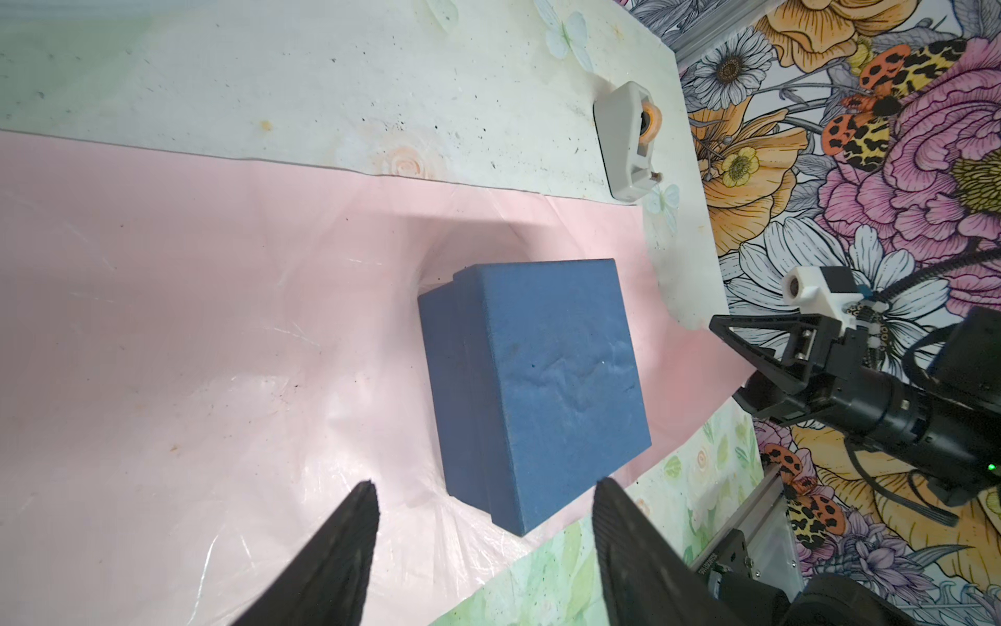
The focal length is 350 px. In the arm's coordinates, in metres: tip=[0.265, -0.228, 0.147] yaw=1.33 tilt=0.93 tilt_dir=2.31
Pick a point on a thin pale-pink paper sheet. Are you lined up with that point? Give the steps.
Thin pale-pink paper sheet: pixel (214, 370)
Spot straight below the gripper: (341, 453)
Gap right in the picture ≈ -0.063 m
Gap up in the picture ≈ 0.040 m
Picture right, in the arm's axes = (cos(yaw), sin(yaw)) = (cos(1.33), sin(1.33)) = (0.238, 0.971)
Picture up, in the arm's axes = (-sin(yaw), cos(yaw)) = (-0.971, 0.238)
Move = gap right * picture right + gap up * picture up = -0.063 * (0.238, 0.971) + 0.040 * (-0.971, 0.238) = (-0.054, -0.052) m
Goal = tip + move = (0.265, -0.228) + (-0.054, -0.052) = (0.211, -0.280) m
Distance to move = sqrt((-0.054)^2 + (-0.052)^2) = 0.075 m
Lined up (within 0.02 m)? 0.075 >= 0.02, so no
